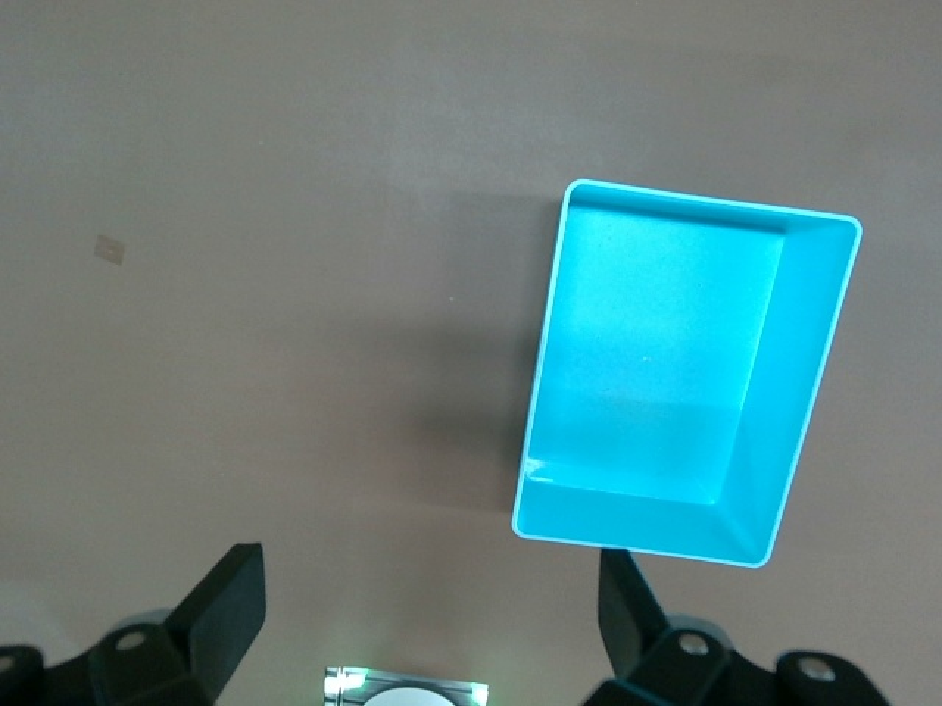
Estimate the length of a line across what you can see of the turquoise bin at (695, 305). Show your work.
Real size ≈ 25.1 cm
Edge pixels: (539, 353), (814, 396)
Size in the image = √((814 − 539)² + (396 − 353)²) = 278 px
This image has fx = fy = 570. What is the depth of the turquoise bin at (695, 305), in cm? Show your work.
Depth = focal length × real size ÷ size in the image = 570 × 25.1 ÷ 278 = 51.5 cm
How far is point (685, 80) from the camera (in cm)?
52.3
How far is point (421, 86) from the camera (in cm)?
53.1
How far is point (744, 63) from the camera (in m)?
0.518
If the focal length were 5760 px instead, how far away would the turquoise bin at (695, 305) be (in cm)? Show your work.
Depth = focal length × real size ÷ size in the image = 5760 × 25.1 ÷ 278 = 520.1 cm
